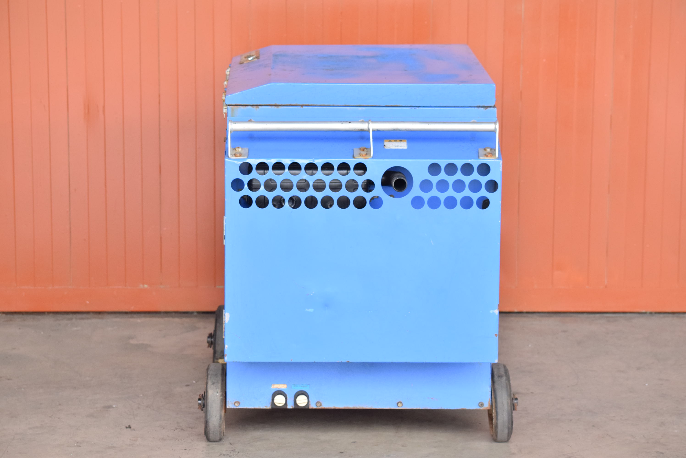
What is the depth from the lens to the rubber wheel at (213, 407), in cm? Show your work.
Edges: (215, 362), (214, 441)
Physical span parallel to the image plane ≈ 20.1 cm
Span in the image = sqrt((215 - 214)^2 + (441 - 362)^2) = 79 px
Focal length ≈ 2230 px
Distance from the camera = focal length * physical span / span in the image = 2230 * 20.1 / 79 = 567.4 cm
